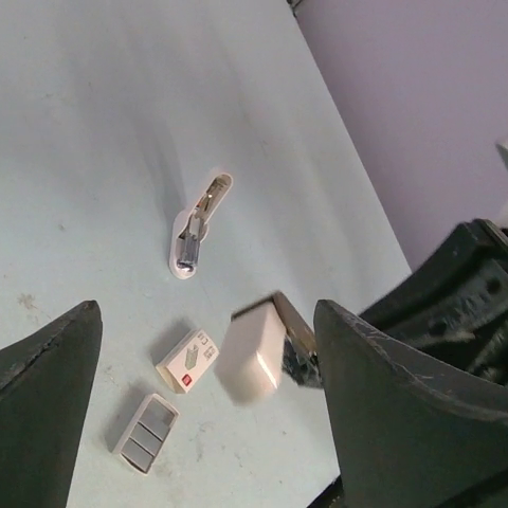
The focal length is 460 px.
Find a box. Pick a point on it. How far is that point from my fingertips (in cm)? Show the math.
Where the fingertips would meet: at (207, 309), depth ≈ 14.9 cm
Box: at (191, 357), depth ≈ 39.8 cm
Ahead = object depth - fingertip depth = 39.8 - 14.9 = 24.9 cm
Right of the fingertips ≈ -1.9 cm
Down from the fingertips ≈ 7.2 cm
Straight-line distance = √(ahead² + right² + down²) = √(24.9² + (-1.9)² + 7.2²) = 26.0 cm
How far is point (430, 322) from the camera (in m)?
0.231
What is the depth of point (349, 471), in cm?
11.2
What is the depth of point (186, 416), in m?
0.394
